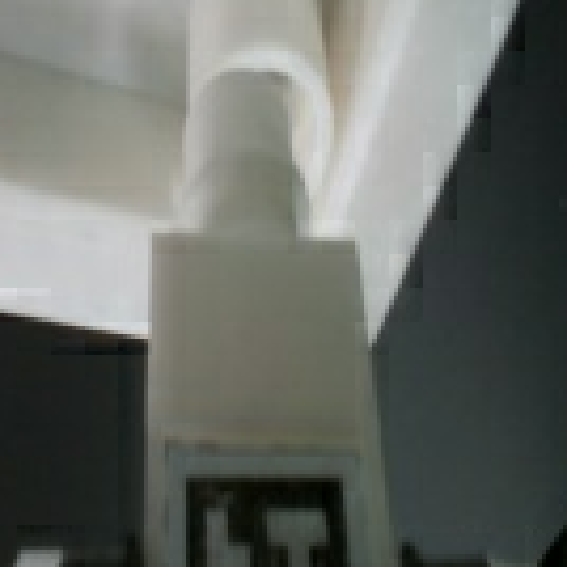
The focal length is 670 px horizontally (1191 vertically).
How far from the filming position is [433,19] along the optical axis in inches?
5.65

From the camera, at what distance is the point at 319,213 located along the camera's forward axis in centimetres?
16.6

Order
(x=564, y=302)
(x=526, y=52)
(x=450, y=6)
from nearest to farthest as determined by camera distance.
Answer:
(x=450, y=6) < (x=526, y=52) < (x=564, y=302)

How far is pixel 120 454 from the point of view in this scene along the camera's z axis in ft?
0.813

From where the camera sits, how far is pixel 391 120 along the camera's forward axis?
0.155 metres

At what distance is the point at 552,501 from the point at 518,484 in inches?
0.77

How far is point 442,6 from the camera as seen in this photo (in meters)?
0.142

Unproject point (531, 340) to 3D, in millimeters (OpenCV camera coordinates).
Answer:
(87, 11, 246)

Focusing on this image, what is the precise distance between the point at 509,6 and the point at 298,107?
46mm

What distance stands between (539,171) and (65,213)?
140 millimetres

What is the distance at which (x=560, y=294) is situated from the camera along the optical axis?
23.7cm

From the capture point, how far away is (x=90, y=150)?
15.9 centimetres

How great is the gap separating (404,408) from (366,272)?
0.285ft

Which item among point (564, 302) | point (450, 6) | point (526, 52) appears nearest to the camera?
point (450, 6)

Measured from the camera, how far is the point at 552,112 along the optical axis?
0.653 feet

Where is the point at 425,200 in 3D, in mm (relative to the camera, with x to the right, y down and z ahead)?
(35, -11, 168)

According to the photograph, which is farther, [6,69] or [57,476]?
[57,476]

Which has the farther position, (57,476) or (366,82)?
(57,476)

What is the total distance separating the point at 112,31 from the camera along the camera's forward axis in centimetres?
16.2

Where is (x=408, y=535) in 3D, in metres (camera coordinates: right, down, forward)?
(0.054, 0.062, 0.299)

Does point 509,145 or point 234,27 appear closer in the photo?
point 234,27

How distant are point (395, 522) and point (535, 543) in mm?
69

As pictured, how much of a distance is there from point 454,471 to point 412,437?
2.6cm
